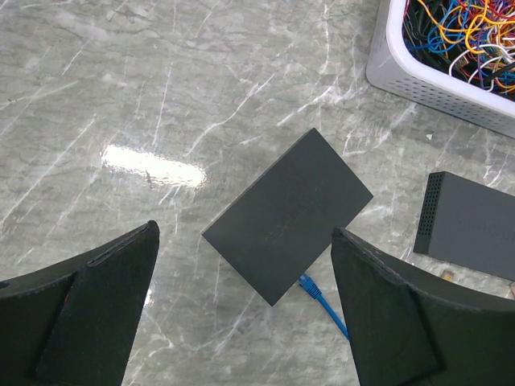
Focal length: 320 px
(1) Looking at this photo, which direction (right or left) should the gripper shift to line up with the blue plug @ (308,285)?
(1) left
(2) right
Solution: (2) right
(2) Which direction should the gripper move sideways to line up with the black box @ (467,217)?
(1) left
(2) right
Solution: (2) right
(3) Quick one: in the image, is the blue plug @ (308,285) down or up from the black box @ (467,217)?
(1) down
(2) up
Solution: (1) down
